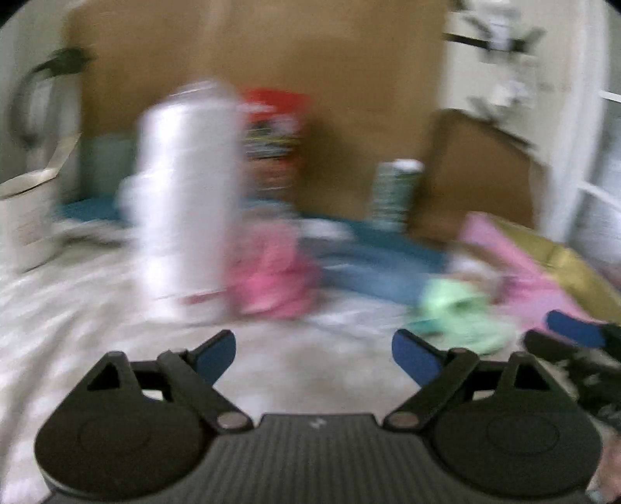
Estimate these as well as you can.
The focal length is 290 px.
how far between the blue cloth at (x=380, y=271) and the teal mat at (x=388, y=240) About 7.7 inches.
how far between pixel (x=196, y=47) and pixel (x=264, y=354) About 18.9 inches.
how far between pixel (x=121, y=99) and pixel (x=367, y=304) About 20.8 inches.
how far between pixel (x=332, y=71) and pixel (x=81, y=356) About 19.7 inches.
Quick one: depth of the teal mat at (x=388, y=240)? About 17.2 inches.
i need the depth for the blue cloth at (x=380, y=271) About 9.9 inches.
